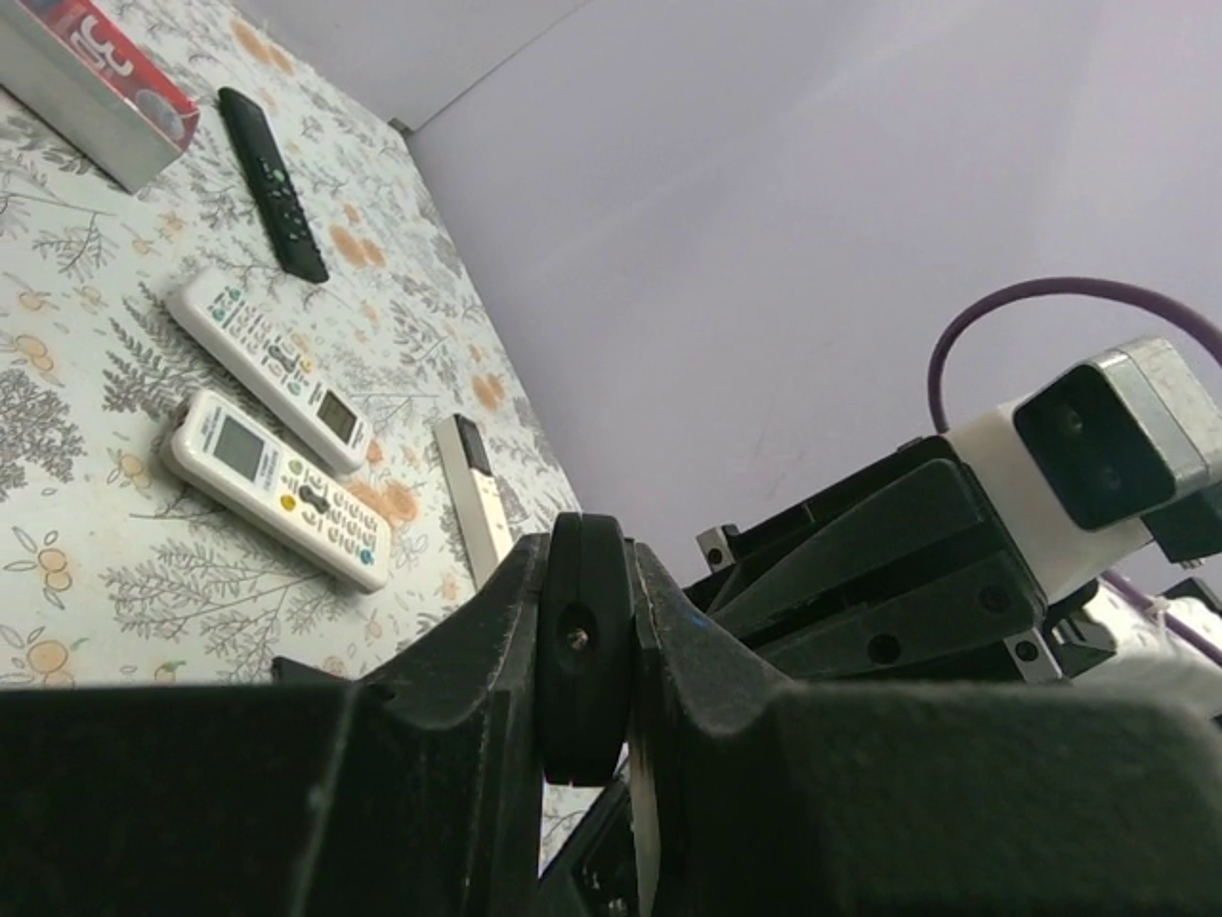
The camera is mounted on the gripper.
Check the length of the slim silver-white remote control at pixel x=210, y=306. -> 0.128 meters.
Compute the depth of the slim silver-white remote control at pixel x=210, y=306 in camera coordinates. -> The depth is 0.380 meters.
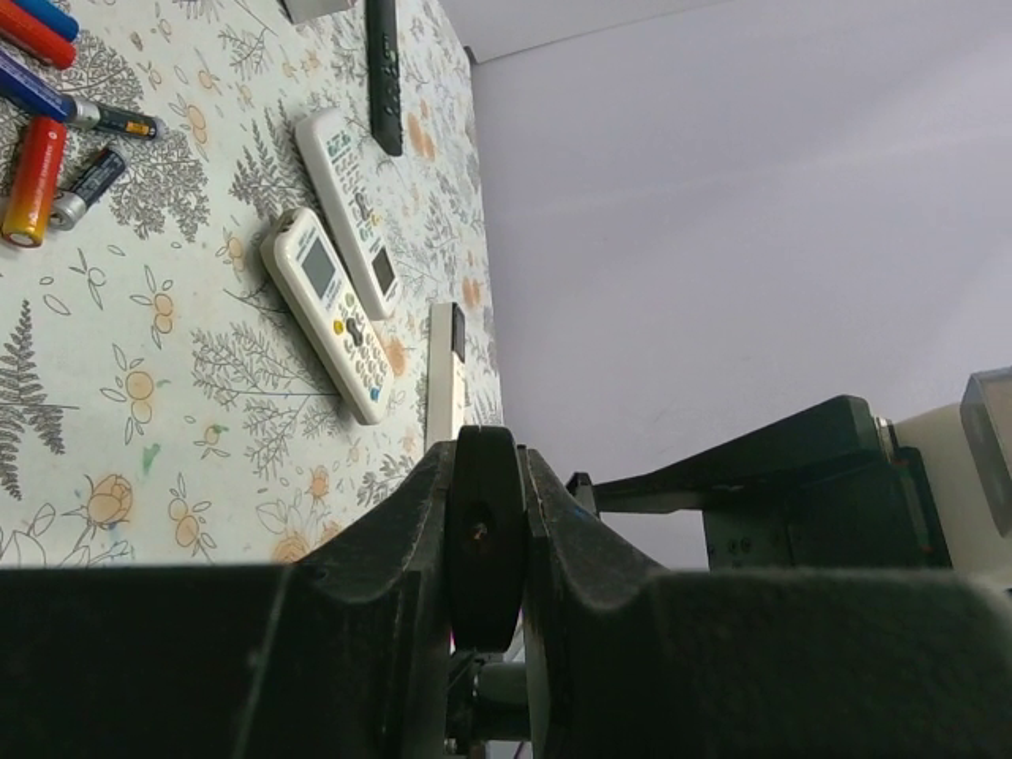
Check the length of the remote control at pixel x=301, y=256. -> 0.131 meters.
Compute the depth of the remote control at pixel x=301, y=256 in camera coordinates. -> The depth is 0.315 meters.
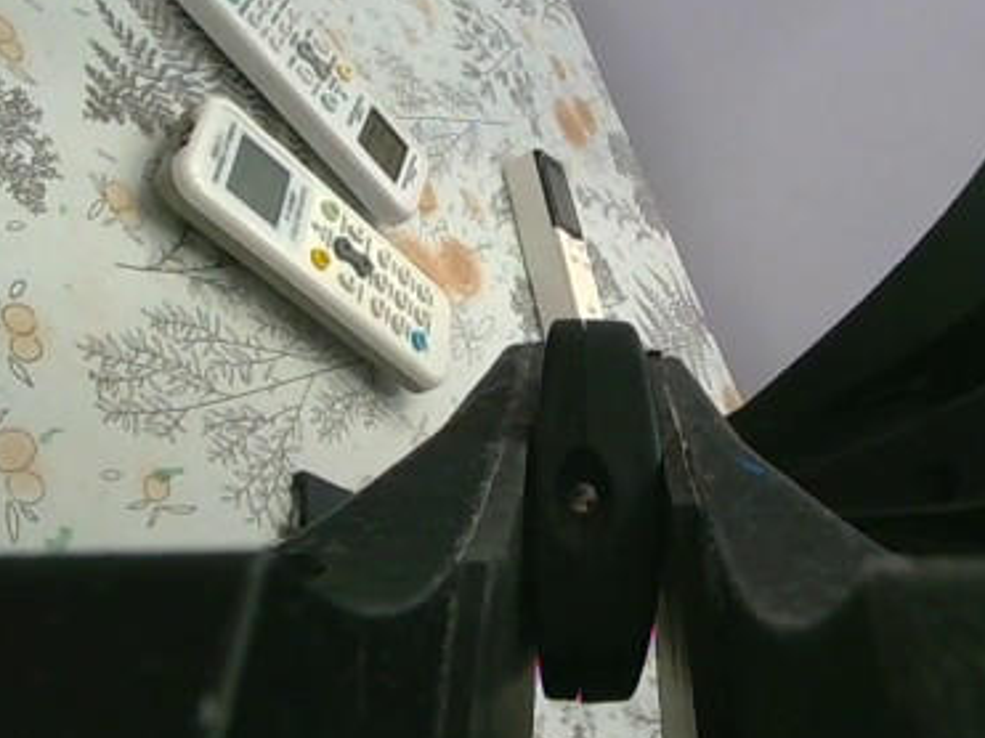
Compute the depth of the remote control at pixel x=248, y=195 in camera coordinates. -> The depth is 0.342 meters.
